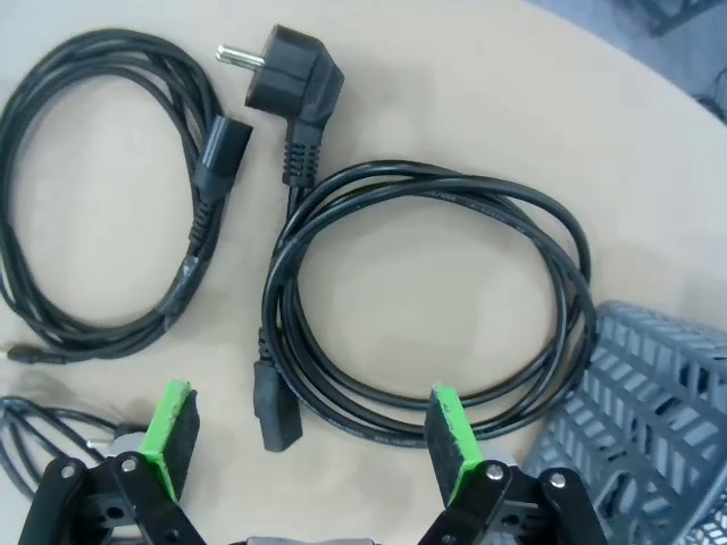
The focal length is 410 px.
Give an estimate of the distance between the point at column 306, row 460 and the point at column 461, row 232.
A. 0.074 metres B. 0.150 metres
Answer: B.
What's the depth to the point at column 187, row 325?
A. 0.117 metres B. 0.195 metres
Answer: B.
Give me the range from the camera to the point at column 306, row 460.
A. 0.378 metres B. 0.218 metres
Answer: B.
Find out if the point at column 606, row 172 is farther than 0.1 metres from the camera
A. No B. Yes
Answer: B.
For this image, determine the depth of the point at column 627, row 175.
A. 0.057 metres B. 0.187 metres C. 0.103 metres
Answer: B.
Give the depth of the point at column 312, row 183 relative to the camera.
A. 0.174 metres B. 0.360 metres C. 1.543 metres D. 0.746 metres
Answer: A.
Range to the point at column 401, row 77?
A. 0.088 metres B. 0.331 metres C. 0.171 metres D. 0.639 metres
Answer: C.
